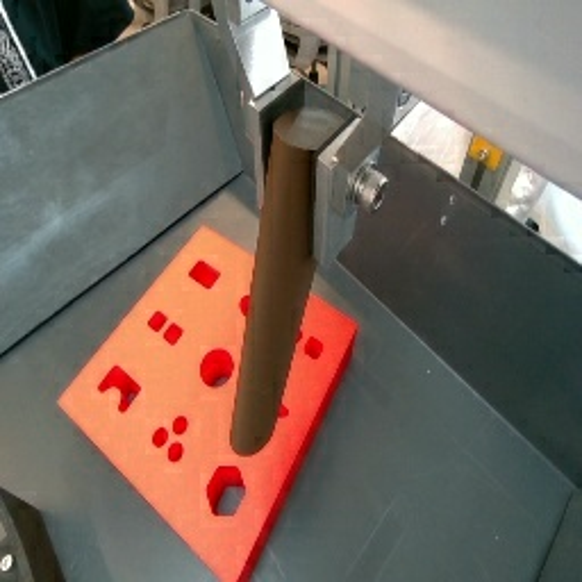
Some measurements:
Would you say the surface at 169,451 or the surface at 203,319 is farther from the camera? The surface at 203,319
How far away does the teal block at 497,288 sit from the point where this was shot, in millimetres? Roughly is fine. Not visible
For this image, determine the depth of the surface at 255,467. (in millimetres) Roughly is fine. About 326 millimetres
